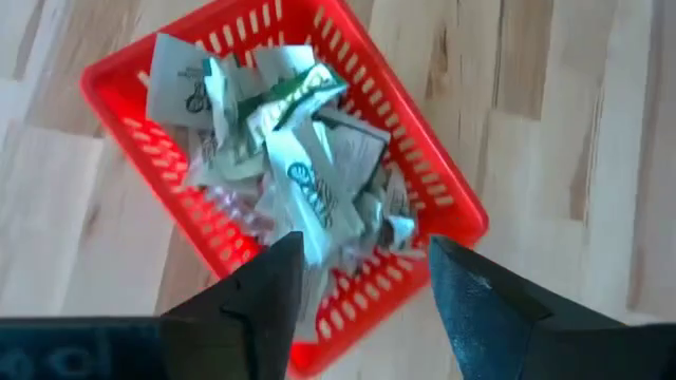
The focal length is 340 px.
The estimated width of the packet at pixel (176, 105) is 2 centimeters.
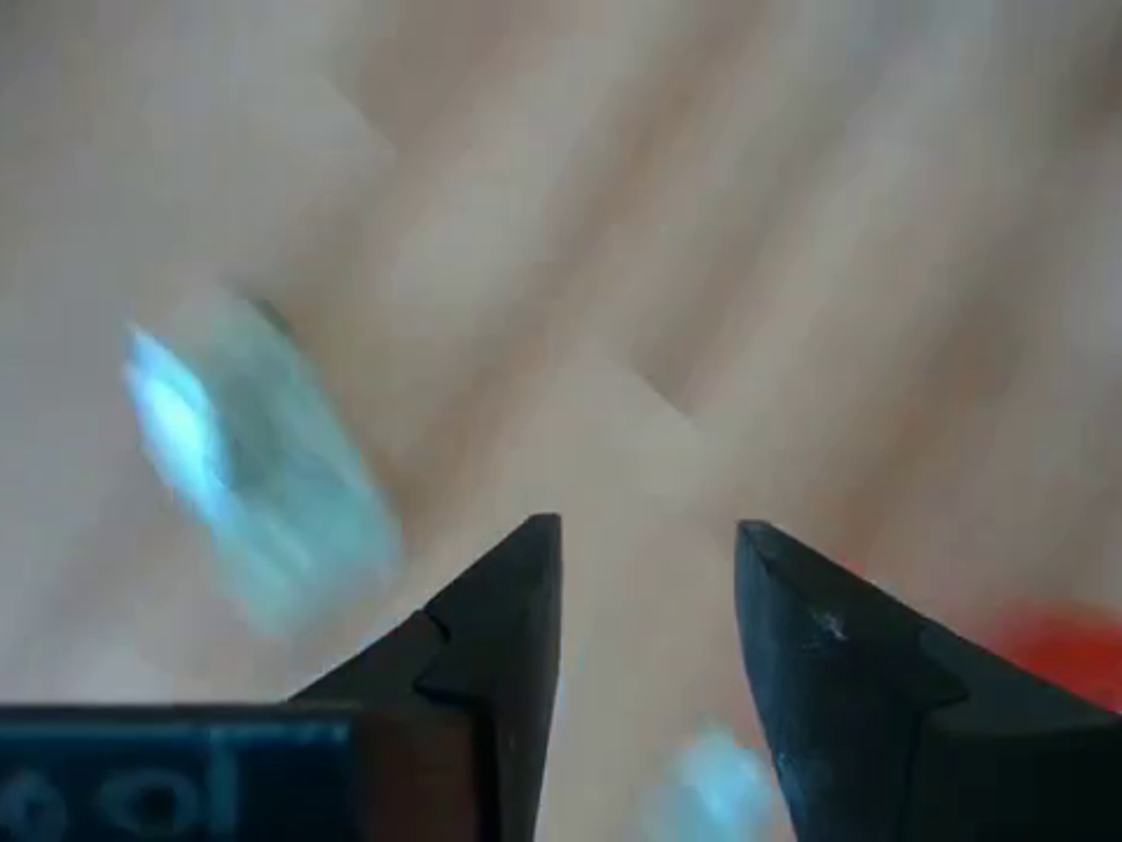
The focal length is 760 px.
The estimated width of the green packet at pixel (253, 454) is 4 centimeters.
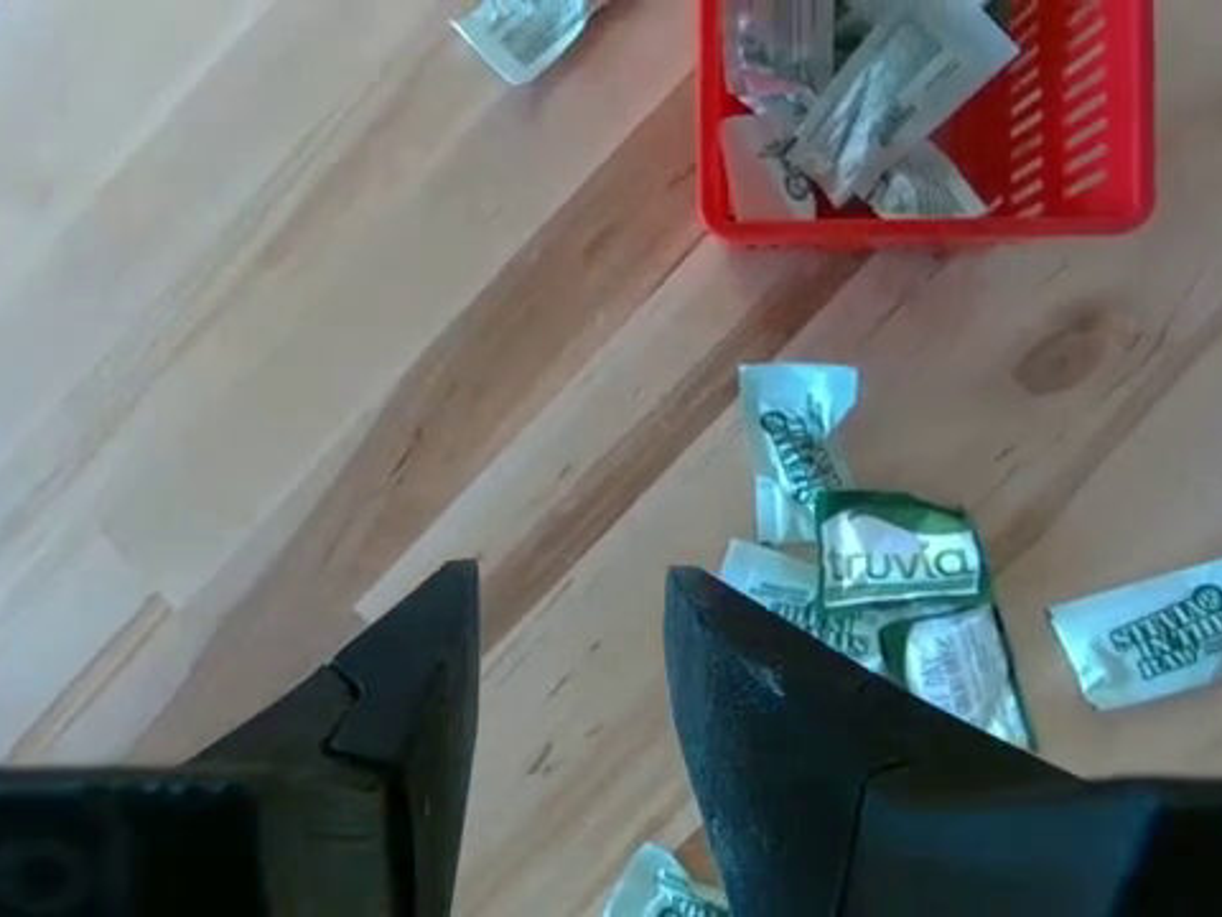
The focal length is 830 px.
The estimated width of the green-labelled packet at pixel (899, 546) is 3 centimeters.
